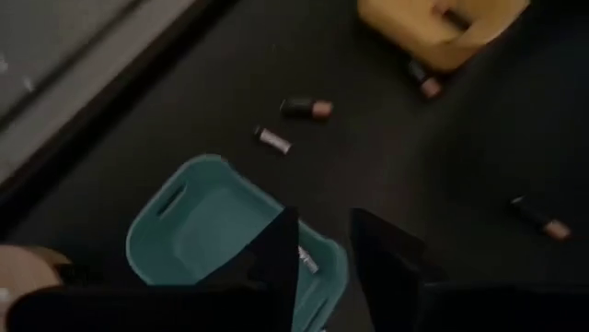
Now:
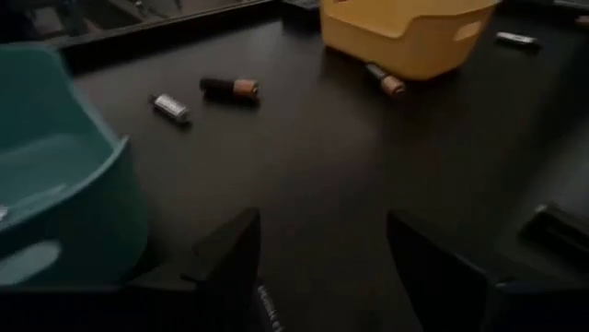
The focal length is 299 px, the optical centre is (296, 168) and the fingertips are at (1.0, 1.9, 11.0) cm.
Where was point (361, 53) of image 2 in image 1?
[400, 42]
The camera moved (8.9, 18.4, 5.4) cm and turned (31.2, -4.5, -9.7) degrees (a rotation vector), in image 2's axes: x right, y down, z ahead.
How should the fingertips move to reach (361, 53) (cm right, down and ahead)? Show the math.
Match in image 1: (400, 42)
Lens distortion: small
Without the rotation = (400, 42) rotated by (-31.2, 4.5, 9.7) degrees = (426, 231)
Disparity in y = 231 - 53 = 178 px
Pixels from centre = 231 - 168 = 63 px
Depth = (focal length × move down - pixels from centre × move ahead) / disparity = (299 × 18.4 - 63 × 5.4) / 178 = (5501.6 - 340.2) / 178 = 5161.4 / 178 = 29.0 cm
Right of the camera = (x - centre x) × depth / focal length = (361 - 296) × 29.0 / 299 = 6.3 cm
Down from the camera = (y - centre y) × depth / focal length = (53 - 168) × 29.0 / 299 = -11.2 cm
Offset = (right, down, depth) - fingertips = (6.3, -11.2, 29.0) - (1.0, 1.9, 11.0) = (5.3, -13.1, 18.0) cm
Would the fingertips close on that exact spot? no
